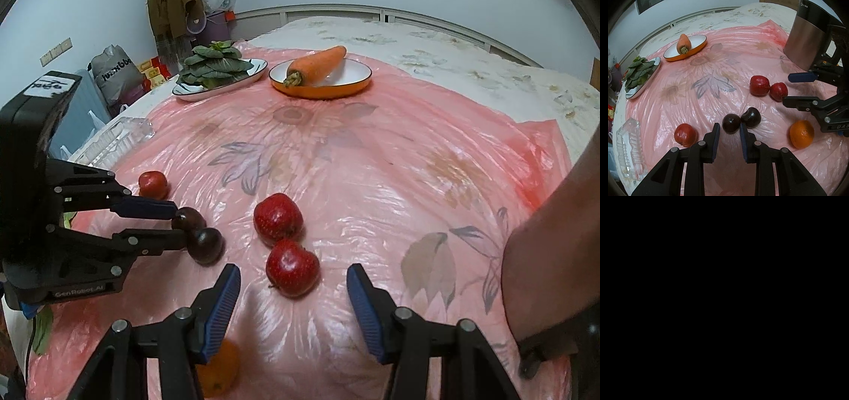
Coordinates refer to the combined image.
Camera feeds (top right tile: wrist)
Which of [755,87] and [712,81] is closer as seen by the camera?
[755,87]

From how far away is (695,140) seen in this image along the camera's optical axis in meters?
0.11

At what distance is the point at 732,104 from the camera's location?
0.14m

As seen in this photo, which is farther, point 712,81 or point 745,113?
point 712,81

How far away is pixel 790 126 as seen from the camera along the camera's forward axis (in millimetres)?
120

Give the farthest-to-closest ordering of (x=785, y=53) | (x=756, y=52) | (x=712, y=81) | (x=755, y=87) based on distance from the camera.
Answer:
(x=785, y=53) > (x=756, y=52) > (x=712, y=81) > (x=755, y=87)

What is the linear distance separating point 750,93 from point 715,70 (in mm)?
86

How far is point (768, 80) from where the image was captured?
0.461 feet

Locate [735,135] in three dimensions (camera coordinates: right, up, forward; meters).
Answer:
(0.009, -0.047, 0.122)

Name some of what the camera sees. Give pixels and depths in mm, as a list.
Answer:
- pink sheet [713, 93]: 155 mm
- dark plum [731, 123]: 116 mm

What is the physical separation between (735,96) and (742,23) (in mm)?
544

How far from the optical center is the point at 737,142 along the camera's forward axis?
0.12 metres

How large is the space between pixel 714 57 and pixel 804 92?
22.6 centimetres

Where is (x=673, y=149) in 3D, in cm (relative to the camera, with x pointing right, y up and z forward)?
(-4.9, -4.2, 6.3)

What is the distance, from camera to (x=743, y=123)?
4.64 inches

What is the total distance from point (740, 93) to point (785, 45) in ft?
0.90

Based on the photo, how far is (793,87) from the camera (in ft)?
0.51

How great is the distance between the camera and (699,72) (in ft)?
0.61
